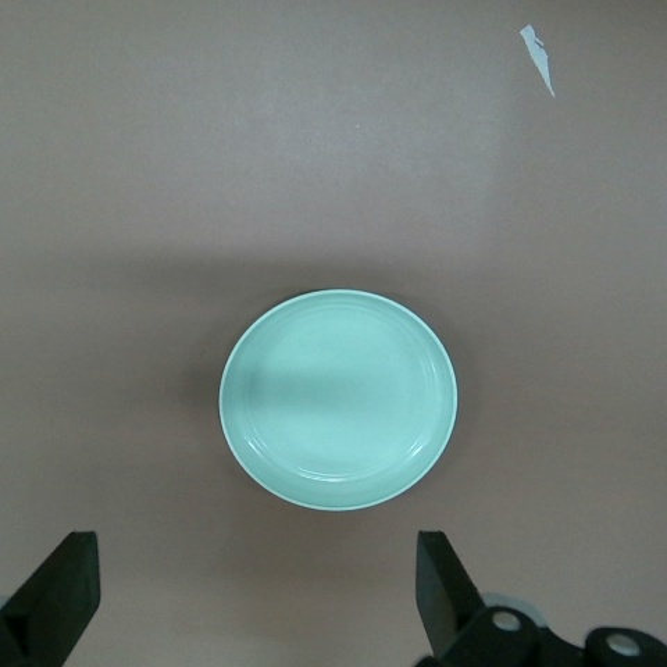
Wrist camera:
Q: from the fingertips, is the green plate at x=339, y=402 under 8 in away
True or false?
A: false
